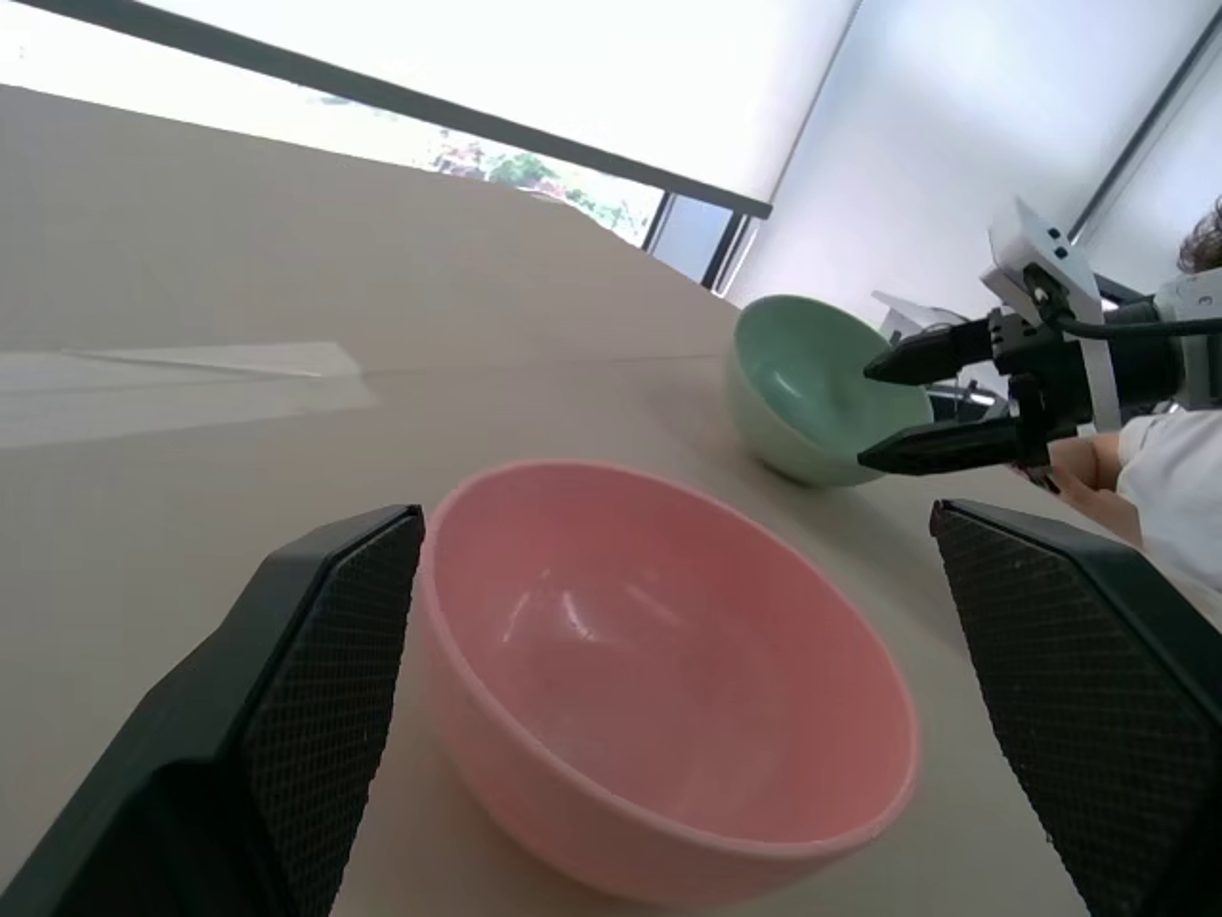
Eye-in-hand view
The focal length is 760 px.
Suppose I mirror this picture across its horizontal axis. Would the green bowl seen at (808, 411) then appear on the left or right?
right
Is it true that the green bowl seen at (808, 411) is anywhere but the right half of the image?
no
